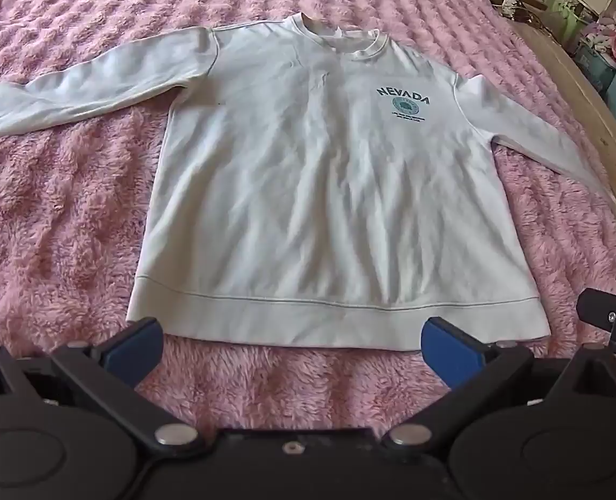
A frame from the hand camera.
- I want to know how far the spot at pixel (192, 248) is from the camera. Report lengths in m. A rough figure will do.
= 0.40
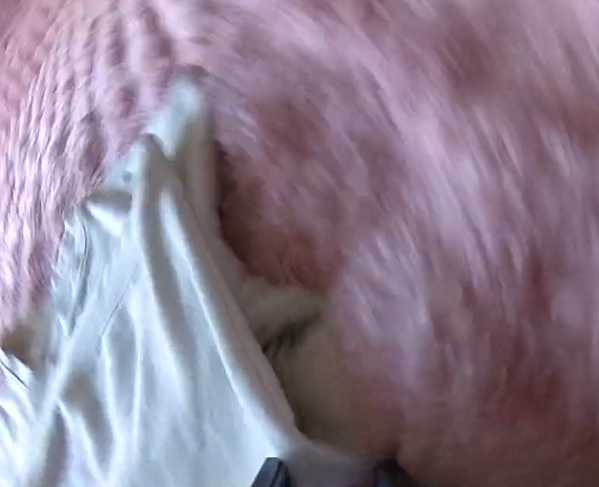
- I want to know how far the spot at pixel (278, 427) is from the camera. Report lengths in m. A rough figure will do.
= 0.14
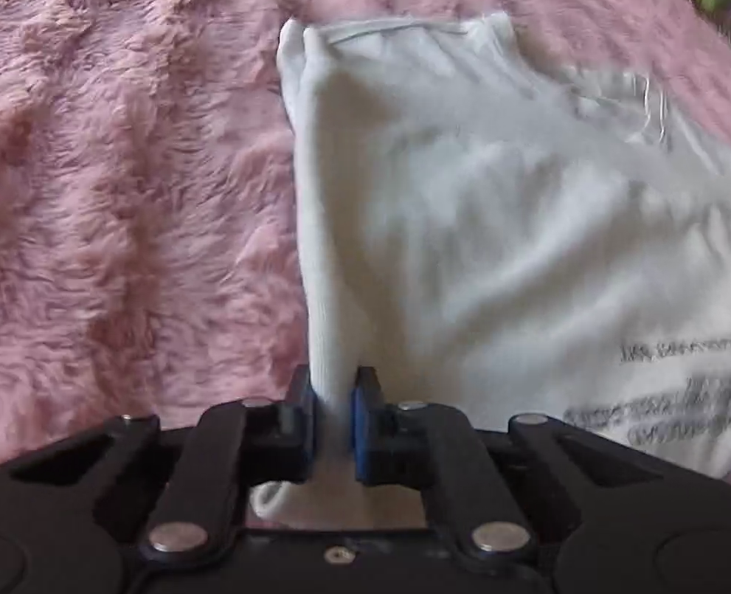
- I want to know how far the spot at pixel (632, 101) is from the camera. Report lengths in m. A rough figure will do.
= 0.40
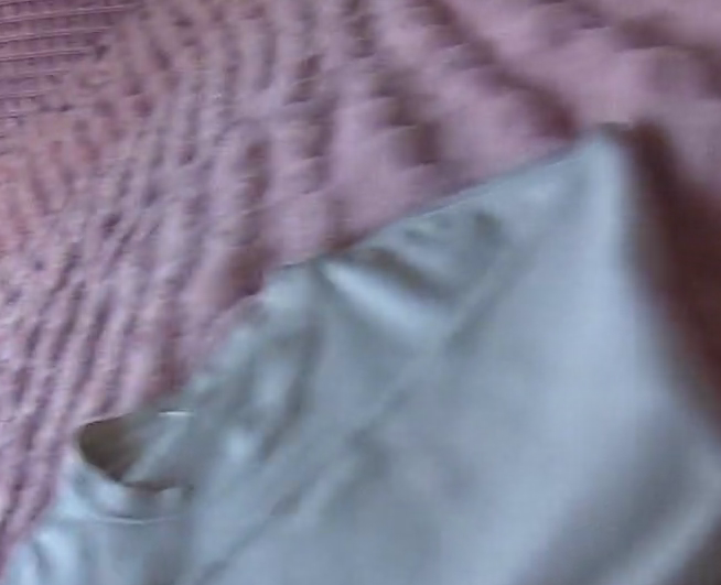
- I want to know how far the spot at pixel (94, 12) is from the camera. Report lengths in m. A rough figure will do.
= 1.73
